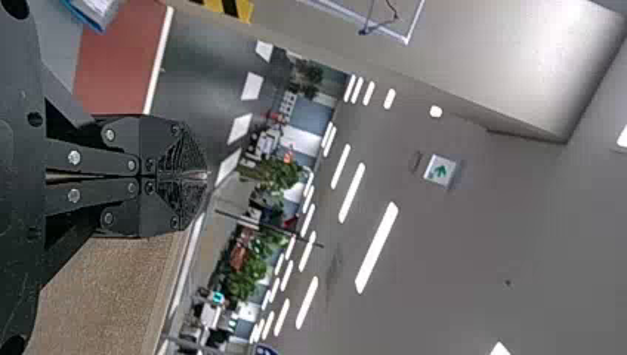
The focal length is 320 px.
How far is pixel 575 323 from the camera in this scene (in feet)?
4.74

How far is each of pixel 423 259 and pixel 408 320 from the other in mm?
547

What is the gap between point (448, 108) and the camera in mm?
2255

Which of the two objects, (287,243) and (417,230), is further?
(287,243)

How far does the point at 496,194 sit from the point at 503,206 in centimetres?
13.5

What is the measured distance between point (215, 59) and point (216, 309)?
6.06 metres

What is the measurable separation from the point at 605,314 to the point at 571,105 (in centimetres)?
107.1

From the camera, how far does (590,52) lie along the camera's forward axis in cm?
168.9

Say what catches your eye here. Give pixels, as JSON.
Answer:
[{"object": "towel", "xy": [111, 295]}]

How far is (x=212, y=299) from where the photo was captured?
742.9 centimetres

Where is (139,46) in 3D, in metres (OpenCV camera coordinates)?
(-1.225, -0.913, 2.237)

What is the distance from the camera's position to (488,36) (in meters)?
1.67

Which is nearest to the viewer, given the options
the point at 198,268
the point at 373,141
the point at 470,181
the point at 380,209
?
the point at 470,181

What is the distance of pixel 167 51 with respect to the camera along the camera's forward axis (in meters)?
2.66

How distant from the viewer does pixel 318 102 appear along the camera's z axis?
13.44 meters

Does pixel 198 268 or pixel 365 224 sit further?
pixel 198 268

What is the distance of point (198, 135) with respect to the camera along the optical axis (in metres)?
4.34

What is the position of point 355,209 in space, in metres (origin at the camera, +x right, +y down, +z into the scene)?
(0.750, 0.593, 5.744)
